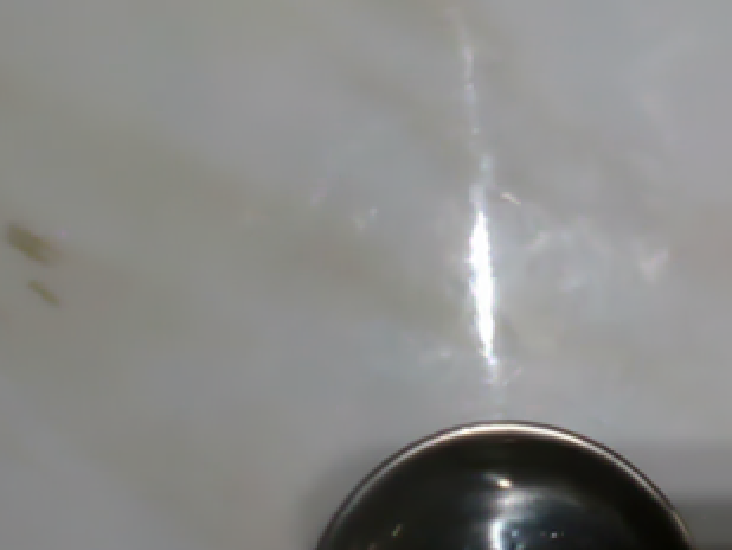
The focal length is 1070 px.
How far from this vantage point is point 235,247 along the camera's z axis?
22.5cm

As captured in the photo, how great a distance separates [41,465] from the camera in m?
0.222

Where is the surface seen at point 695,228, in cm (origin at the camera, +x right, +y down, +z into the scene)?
(6.8, -1.0, 21.8)

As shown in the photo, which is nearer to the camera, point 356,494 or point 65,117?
point 356,494

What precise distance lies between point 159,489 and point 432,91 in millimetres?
99

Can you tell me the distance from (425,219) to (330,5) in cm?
4.9

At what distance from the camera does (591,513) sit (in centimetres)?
19.8

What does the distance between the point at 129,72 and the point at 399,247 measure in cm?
6.7

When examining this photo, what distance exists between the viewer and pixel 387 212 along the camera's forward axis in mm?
223

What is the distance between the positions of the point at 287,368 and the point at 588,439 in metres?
0.063

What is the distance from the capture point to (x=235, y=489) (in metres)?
0.219

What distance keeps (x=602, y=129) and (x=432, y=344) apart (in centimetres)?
5.7

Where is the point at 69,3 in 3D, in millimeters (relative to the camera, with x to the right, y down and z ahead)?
(-61, -56, 234)

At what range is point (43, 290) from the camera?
226 mm

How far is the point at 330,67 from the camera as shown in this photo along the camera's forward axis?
8.98 inches

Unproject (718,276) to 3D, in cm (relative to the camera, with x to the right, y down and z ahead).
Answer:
(7.3, 0.0, 21.7)

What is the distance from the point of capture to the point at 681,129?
22.1 centimetres

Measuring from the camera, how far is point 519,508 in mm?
199

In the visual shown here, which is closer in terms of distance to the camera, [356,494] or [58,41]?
[356,494]
